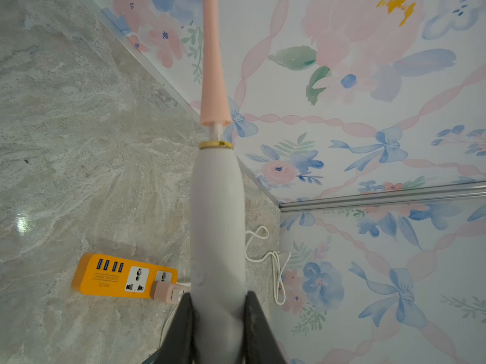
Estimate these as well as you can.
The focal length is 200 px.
The depth of pixel (134, 131) is 36.5 cm.
The desk at (27, 142) lies at roughly 23.2 cm from the camera.
Comparing how far the electric toothbrush at (218, 221) and pixel (55, 304) are from the camera, the farther is pixel (55, 304).
Along the camera's viewing axis, pixel (248, 194) is 68.8 cm out.
As for pixel (235, 250) and pixel (325, 332), the farther away is pixel (325, 332).
